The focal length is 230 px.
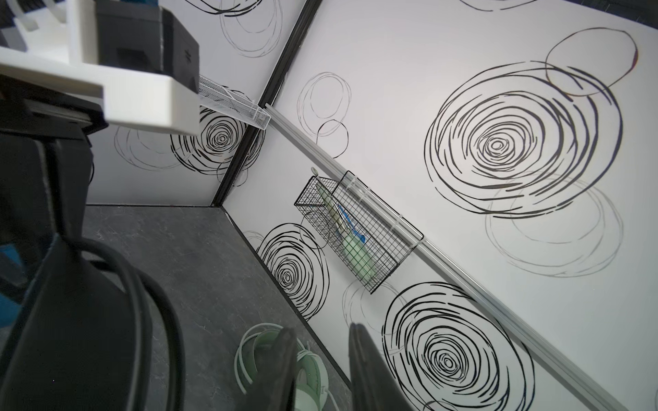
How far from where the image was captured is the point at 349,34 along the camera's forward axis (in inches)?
27.57

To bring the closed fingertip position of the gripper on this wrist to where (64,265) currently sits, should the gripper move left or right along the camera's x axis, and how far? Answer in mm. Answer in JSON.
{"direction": "left", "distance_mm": 115}

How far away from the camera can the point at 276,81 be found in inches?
32.05

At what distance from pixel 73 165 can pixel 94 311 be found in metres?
0.077

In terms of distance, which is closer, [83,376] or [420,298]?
[83,376]

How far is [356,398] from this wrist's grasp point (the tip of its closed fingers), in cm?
2.7

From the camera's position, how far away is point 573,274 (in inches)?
17.45

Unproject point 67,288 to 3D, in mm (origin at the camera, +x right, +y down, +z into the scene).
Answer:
(-108, 33, 97)

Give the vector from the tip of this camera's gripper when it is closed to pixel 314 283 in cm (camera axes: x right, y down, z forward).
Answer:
(-2.3, 19.3, 66.4)

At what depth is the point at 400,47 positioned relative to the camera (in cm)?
61.9

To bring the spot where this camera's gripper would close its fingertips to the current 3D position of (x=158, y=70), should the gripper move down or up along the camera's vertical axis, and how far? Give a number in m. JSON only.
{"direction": "up", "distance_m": 0.103}

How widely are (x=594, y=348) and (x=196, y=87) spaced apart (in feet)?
2.367

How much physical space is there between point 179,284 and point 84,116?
1.745ft

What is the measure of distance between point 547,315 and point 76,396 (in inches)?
26.67

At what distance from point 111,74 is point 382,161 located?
2.000 feet

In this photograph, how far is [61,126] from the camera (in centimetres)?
12.4

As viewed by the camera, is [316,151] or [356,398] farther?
[316,151]

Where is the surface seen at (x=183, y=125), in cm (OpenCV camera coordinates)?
(-6.5, -3.5, 10.7)

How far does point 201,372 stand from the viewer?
45.8 centimetres

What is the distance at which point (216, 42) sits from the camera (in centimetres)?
63.3

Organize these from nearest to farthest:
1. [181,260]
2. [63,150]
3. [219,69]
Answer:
[63,150] → [181,260] → [219,69]

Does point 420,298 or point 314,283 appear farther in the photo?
point 314,283

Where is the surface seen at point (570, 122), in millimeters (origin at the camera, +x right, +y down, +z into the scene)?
(485, -149, 446)

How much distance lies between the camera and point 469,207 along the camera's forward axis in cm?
53.4

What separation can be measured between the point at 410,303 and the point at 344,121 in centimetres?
52.1

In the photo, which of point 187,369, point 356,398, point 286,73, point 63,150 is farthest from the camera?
point 286,73

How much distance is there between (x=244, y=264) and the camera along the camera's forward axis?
0.760 metres
